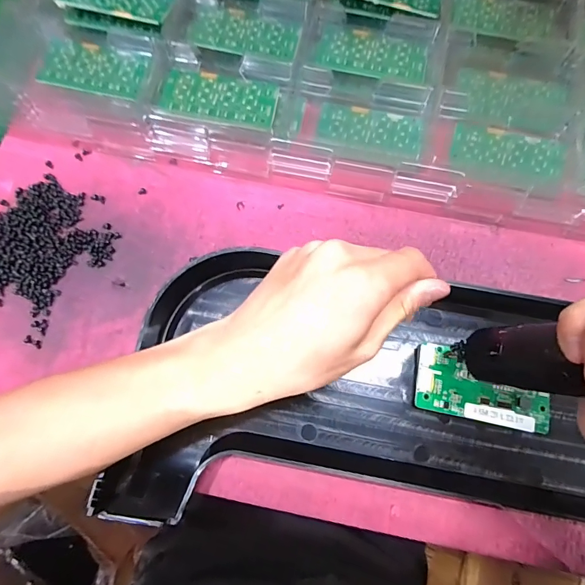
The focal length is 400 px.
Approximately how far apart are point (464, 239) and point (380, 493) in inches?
8.19

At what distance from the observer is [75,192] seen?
13.31 inches

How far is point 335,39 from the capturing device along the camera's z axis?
1.178 ft

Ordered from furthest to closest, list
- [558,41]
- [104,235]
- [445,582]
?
[445,582], [558,41], [104,235]

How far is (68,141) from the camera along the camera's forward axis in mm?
346

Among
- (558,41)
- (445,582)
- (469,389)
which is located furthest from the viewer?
(445,582)

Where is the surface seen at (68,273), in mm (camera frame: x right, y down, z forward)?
(-179, -15, 321)

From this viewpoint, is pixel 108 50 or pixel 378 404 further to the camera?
pixel 108 50

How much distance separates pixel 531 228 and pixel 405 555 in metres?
0.405

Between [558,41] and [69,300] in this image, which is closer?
[69,300]

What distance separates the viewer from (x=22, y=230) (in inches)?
12.69

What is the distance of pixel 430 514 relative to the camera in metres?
0.279

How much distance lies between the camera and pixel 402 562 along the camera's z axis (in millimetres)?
475

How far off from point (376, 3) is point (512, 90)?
0.478ft

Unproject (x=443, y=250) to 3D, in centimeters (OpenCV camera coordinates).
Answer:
(12.4, -3.5, 33.1)

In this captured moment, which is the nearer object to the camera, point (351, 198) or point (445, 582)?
point (351, 198)

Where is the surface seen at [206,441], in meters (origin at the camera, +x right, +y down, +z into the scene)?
(-0.061, 0.106, 0.286)

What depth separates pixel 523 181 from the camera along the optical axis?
0.341 meters

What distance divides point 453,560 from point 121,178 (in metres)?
0.869

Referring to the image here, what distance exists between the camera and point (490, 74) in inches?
14.55

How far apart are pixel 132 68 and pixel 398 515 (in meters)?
0.409

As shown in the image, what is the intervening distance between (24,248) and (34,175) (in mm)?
64

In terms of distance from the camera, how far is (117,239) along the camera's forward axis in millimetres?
329
